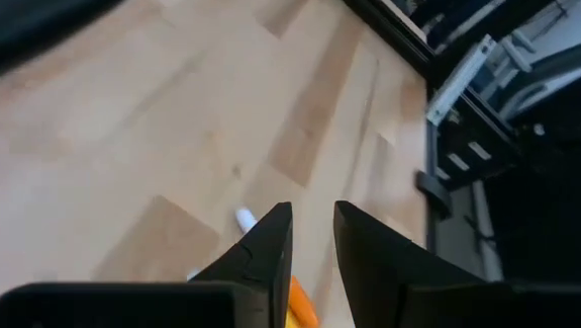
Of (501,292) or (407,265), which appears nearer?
(501,292)

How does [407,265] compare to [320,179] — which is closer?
[407,265]

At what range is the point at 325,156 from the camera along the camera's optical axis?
29.9 cm

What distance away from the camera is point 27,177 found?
15.8 cm

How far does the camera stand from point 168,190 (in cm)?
19.7

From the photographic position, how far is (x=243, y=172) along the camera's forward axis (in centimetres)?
23.7

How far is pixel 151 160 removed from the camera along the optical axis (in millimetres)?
199

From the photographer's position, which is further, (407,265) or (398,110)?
(398,110)

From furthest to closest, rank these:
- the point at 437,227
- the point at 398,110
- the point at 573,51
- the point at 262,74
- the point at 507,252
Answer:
1. the point at 507,252
2. the point at 573,51
3. the point at 398,110
4. the point at 437,227
5. the point at 262,74

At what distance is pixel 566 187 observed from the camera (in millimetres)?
1935

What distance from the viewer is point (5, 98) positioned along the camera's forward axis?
168 millimetres

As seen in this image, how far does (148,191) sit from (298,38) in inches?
10.21

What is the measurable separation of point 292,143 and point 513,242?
2.305 m

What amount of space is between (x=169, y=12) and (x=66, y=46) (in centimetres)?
9.5

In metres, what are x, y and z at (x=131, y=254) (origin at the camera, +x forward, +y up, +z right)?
(0.169, -0.047, -0.083)

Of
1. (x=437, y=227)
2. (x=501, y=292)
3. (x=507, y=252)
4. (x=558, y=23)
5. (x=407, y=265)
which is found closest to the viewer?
(x=501, y=292)

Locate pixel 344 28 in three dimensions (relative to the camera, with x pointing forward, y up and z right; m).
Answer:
(0.459, 0.190, 0.075)

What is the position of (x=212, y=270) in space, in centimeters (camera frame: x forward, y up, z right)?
(6.3, -2.0, -1.5)

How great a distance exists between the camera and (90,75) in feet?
0.666

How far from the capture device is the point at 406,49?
0.529 meters

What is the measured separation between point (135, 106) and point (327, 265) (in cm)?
17.2

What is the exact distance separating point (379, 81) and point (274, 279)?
42.2cm

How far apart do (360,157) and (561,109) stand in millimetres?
2399
